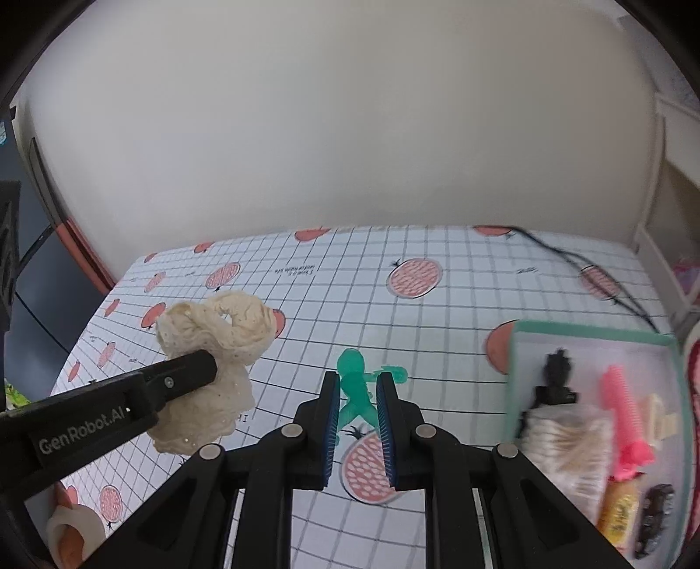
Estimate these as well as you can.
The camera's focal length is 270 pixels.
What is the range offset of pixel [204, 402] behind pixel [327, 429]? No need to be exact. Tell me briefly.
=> About 0.03 m further away.
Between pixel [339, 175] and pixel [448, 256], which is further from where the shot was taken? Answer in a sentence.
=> The farther one is pixel [339, 175].
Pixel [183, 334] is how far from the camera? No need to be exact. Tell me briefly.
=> About 0.12 m.
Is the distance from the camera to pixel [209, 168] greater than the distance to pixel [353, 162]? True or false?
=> True
